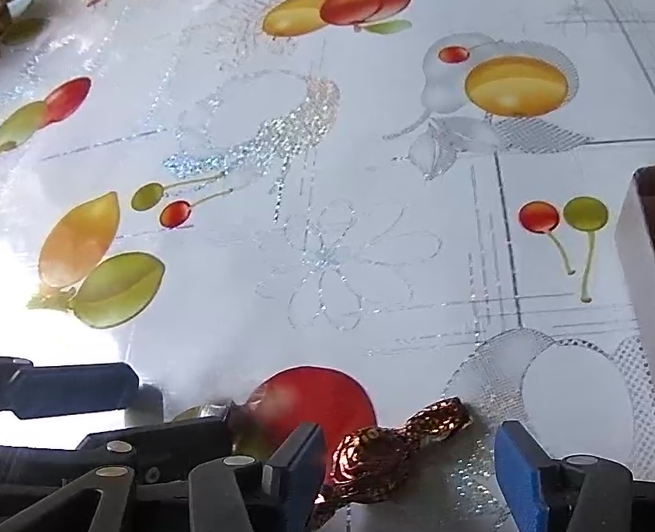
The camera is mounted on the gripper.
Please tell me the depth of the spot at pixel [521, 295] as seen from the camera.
The camera's distance to the spot at pixel [521, 295] comes out to 8.3 in.

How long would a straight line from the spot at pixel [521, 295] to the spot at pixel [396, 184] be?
The Euclidean distance from the spot at pixel [521, 295] to the spot at pixel [396, 184] measures 3.2 in.

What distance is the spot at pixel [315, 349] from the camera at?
Looking through the camera, the spot at pixel [315, 349] is about 8.7 in away.

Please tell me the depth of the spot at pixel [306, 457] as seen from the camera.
The estimated depth of the spot at pixel [306, 457] from the camera is 4.6 in.

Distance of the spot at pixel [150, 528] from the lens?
Along the camera's viewing axis, the spot at pixel [150, 528] is 3.3 in out.

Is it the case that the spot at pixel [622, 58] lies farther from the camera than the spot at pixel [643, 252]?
yep

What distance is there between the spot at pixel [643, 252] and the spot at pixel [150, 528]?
As the crow flies, the spot at pixel [643, 252] to the spot at pixel [150, 528] is 6.6 in.

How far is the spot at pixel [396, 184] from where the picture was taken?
The z-distance from the camera to the spot at pixel [396, 184] is 10.2 in.

